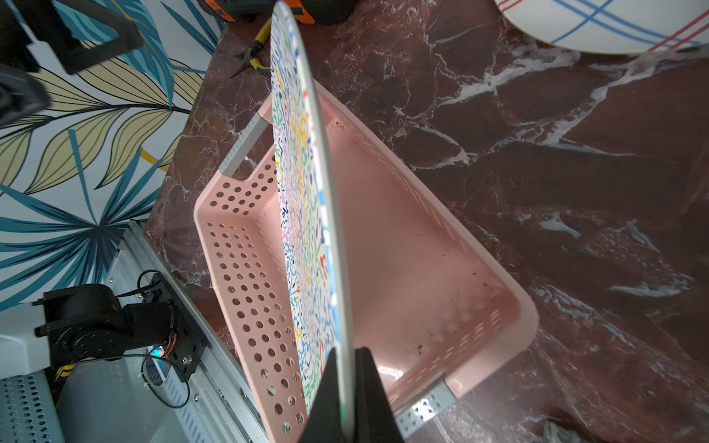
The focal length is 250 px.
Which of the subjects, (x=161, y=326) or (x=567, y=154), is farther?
(x=161, y=326)

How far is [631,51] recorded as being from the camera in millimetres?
189

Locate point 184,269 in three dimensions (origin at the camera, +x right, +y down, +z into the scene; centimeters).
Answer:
(-29.6, 8.7, 44.8)

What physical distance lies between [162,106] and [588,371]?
783 mm

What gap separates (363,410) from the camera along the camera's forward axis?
2.56 inches

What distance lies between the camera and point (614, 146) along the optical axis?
7.44 inches

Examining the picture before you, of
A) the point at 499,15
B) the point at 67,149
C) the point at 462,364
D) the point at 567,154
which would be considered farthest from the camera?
the point at 67,149

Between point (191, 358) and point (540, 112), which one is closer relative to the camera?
point (540, 112)

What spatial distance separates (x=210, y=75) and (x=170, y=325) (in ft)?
1.507

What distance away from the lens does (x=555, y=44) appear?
0.696 ft

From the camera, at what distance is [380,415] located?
6.3 centimetres

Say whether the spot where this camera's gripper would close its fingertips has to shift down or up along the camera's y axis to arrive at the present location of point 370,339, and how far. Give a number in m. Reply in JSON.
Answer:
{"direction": "down", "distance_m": 0.064}

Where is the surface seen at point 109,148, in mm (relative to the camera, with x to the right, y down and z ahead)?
(-501, -135, 522)

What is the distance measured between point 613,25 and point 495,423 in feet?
1.009

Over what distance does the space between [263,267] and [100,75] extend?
1.646 feet

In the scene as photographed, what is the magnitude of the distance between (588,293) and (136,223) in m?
0.799

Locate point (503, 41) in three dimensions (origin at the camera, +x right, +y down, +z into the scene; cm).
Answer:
(15.1, -16.0, 24.2)

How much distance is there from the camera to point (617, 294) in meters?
0.175

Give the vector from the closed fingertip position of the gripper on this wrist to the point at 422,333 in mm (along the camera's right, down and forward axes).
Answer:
(68, 49, 135)

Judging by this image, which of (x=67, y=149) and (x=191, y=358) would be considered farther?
(x=67, y=149)

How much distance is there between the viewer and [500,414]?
19.5cm

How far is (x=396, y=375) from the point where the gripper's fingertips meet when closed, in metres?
0.171

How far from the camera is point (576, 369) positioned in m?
0.178

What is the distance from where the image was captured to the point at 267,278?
31.9 cm

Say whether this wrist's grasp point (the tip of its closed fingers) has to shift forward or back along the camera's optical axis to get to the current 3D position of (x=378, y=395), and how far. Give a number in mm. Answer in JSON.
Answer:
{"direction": "back", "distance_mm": 26}

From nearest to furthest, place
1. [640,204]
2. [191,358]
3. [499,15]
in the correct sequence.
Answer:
[640,204] → [499,15] → [191,358]

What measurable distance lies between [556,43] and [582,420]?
0.274 m
